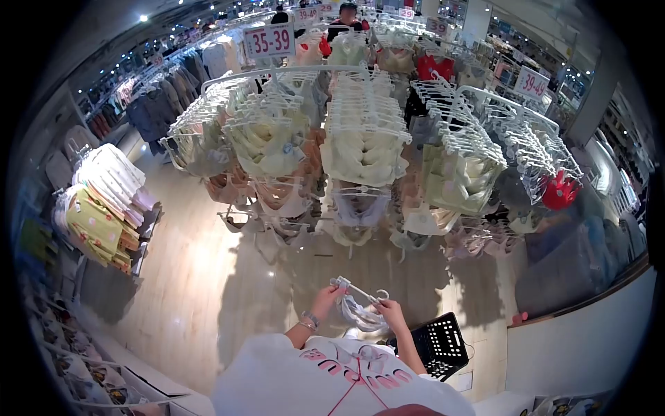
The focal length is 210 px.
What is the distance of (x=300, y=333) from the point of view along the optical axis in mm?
495

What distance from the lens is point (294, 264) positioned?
64.03 inches

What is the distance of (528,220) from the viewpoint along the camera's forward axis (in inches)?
34.44

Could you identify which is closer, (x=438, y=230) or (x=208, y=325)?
(x=438, y=230)

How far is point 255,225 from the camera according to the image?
4.340ft

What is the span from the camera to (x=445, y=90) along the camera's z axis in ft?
2.537

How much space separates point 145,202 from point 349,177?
2046 millimetres

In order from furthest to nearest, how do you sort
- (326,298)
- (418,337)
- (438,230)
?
(418,337) > (438,230) > (326,298)

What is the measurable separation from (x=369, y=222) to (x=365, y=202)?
0.098 metres

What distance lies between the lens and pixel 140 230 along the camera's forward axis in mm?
1529

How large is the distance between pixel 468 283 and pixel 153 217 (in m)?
3.130

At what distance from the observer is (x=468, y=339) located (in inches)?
47.17

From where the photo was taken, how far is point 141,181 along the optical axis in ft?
4.321

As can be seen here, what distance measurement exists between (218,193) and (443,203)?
1093 millimetres

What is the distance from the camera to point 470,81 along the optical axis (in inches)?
48.13

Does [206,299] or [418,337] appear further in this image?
[206,299]

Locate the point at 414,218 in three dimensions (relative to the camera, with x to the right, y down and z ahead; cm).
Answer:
(37.4, 1.4, 98.3)

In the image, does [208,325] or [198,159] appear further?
[208,325]

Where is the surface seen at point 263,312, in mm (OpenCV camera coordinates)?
(-561, 742, 1448)

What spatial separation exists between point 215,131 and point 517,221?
1.731 metres

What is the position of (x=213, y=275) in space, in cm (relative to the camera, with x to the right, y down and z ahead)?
(-103.1, 50.1, 151.5)

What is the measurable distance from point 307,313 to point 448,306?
4.266 ft

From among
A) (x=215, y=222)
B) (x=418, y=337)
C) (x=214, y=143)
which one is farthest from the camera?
(x=215, y=222)
